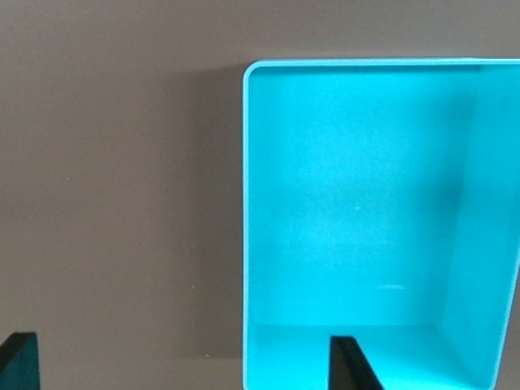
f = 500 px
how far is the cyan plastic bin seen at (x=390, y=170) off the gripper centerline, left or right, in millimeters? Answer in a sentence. With respect to the gripper tips, the lateral displacement of the cyan plastic bin seen at (x=390, y=170) is 189mm right.
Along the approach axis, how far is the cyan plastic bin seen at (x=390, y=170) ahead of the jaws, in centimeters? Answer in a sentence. Depth-wise, along the approach, the cyan plastic bin seen at (x=390, y=170) lies in front of the fingers by 34.9cm.
